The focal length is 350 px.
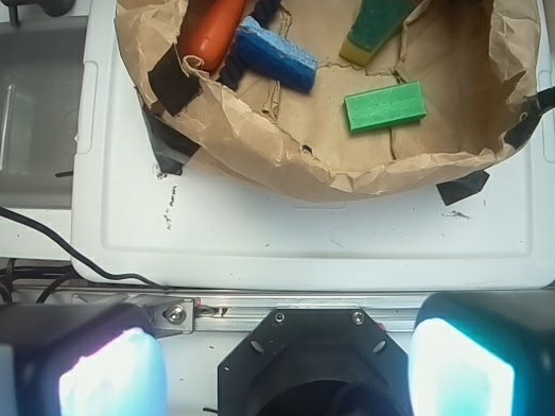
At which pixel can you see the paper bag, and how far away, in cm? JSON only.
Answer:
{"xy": [269, 151], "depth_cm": 16.7}

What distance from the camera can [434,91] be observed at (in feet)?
0.945

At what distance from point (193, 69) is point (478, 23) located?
0.245 metres

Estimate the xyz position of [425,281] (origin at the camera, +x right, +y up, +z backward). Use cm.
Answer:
(11.8, -5.9, -27.9)

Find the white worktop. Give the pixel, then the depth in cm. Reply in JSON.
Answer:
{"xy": [312, 229], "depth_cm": 28.2}

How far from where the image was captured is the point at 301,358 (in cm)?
23.1

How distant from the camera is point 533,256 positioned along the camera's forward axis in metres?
0.281

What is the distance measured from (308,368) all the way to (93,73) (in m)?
0.288

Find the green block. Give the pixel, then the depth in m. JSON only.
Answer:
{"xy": [386, 108], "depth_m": 0.272}

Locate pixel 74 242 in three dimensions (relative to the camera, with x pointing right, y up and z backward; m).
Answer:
(-0.168, -0.029, -0.283)

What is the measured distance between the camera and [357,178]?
157mm

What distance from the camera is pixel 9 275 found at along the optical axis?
295 mm

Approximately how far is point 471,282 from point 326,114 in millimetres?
181

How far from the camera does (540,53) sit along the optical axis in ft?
0.953

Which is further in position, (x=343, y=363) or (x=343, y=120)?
(x=343, y=120)

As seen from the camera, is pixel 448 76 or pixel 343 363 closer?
pixel 343 363

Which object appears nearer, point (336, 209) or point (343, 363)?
point (343, 363)

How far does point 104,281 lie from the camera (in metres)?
0.283

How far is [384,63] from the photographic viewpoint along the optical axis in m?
0.290

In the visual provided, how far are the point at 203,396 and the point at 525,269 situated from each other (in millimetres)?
285
